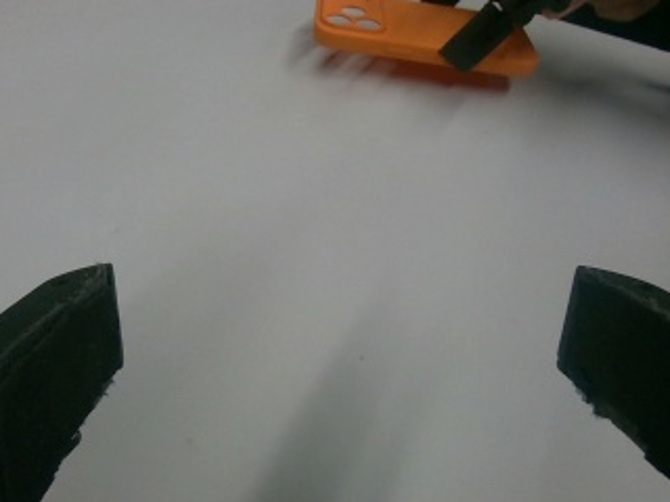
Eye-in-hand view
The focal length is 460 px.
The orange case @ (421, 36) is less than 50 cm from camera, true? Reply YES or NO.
YES
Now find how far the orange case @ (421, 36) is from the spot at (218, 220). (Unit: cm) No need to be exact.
about 20 cm
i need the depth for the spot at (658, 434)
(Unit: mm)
about 76 mm
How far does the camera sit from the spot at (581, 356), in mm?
about 91 mm
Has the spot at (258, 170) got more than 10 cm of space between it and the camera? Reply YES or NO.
YES
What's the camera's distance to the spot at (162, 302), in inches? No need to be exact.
about 7 in
